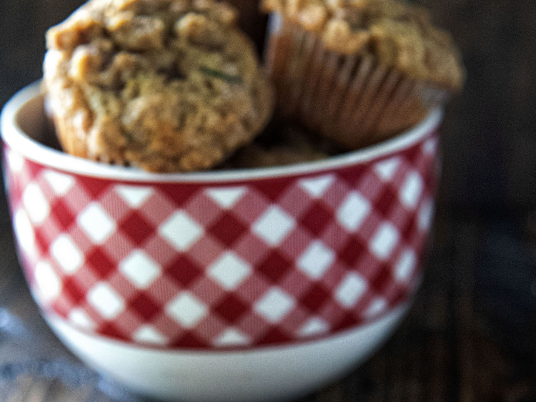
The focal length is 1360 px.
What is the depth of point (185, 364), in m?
0.467
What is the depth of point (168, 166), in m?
0.439
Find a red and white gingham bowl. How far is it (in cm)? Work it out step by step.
Pixel: (220, 262)
Endpoints: (20, 255), (420, 269)
Span in pixels = √((420 - 20)² + (269 - 255)²) = 400 px
Real span ≈ 13.6 cm
Depth = focal length × real span / span in pixels = 1360 × 13.6 / 400 = 46.2 cm
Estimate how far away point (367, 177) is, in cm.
45.8
